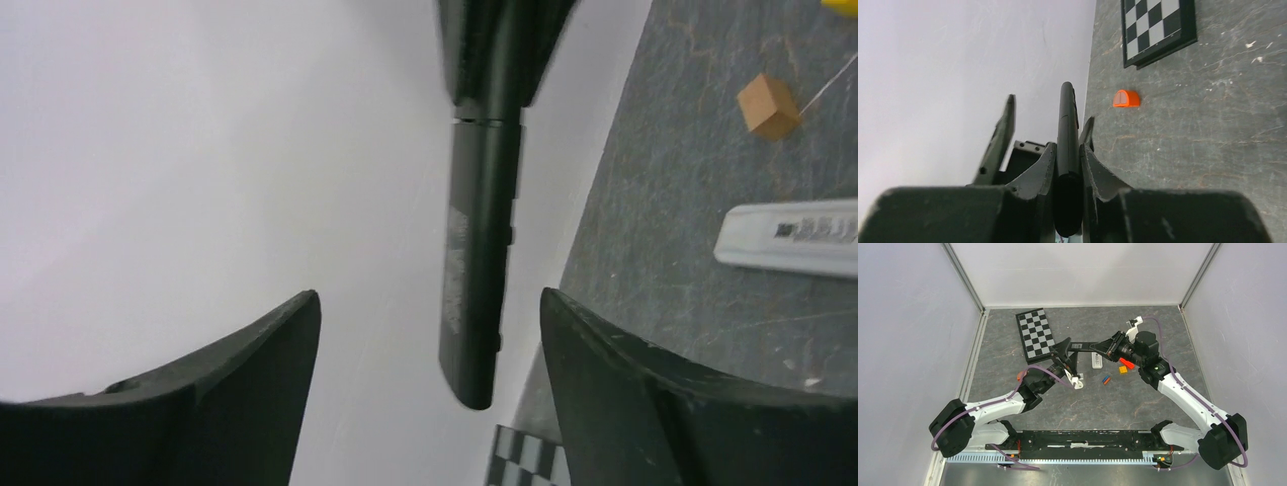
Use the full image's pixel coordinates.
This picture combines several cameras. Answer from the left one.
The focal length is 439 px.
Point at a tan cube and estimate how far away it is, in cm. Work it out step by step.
Pixel: (769, 106)
Endpoints: (754, 80), (782, 137)
Apparent size = sqrt((782 - 754)**2 + (137 - 80)**2) = 64 px
Actual size ~ 5.4 cm
Depth = focal length * actual size / apparent size = 439 * 5.4 / 64 = 37.0 cm
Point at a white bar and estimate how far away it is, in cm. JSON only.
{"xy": [800, 238], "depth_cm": 28.6}
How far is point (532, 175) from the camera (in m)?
0.654
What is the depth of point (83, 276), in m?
0.547
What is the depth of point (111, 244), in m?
0.551
